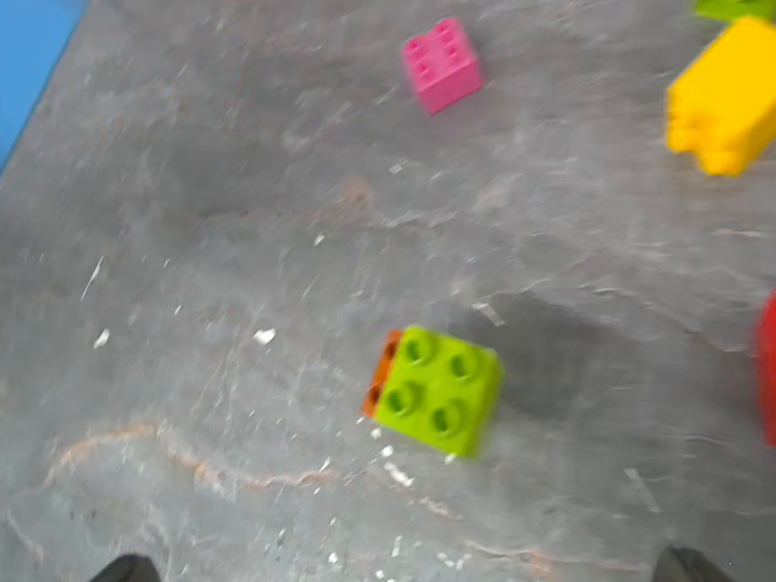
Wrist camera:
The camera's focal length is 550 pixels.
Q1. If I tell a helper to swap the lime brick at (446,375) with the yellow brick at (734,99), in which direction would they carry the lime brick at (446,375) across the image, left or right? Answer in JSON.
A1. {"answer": "right"}

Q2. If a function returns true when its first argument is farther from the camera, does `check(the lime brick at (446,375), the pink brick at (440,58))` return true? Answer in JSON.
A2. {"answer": "no"}

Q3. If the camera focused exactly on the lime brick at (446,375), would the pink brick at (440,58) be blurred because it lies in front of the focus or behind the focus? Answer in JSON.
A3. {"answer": "behind the focus"}

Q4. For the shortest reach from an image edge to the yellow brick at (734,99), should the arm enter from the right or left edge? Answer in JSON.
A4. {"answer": "right"}

